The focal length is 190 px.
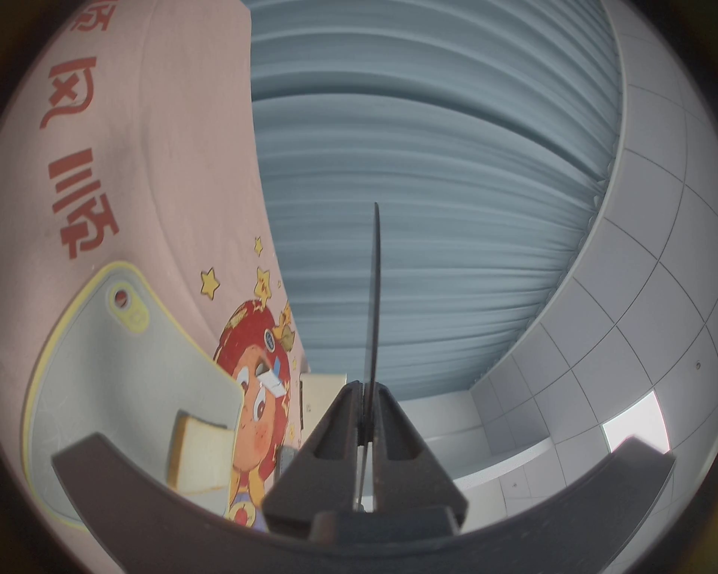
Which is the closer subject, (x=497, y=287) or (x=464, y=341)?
(x=497, y=287)

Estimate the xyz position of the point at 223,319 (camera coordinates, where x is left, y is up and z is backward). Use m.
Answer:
(0.182, -0.045, -0.228)

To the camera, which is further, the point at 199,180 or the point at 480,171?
the point at 480,171

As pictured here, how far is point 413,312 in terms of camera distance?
4.510 ft

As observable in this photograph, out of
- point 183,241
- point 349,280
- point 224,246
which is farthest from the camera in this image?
point 349,280

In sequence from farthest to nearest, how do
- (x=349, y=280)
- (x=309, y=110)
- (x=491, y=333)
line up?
1. (x=491, y=333)
2. (x=349, y=280)
3. (x=309, y=110)

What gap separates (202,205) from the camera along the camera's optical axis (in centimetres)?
17.8

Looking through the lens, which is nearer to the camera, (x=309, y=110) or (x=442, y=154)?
(x=309, y=110)

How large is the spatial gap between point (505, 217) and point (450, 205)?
40.9cm

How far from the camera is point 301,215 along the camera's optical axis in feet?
2.86

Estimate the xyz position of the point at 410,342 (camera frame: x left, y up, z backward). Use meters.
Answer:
(-0.453, -0.488, -1.617)

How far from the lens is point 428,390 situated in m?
2.48

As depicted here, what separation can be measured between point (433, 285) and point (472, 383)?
97.24 inches

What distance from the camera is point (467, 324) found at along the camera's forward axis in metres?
1.54

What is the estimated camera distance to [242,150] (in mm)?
246

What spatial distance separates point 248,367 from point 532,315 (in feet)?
7.99

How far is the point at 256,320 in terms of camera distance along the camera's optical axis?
1.087ft

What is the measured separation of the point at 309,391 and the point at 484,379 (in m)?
2.96

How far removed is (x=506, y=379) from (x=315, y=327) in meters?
2.50

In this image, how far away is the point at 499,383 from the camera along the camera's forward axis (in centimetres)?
213.1

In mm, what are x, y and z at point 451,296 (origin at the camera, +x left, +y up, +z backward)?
(-662, -71, -1302)

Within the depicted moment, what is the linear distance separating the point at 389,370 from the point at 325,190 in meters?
1.78

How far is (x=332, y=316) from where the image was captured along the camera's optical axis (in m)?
1.34
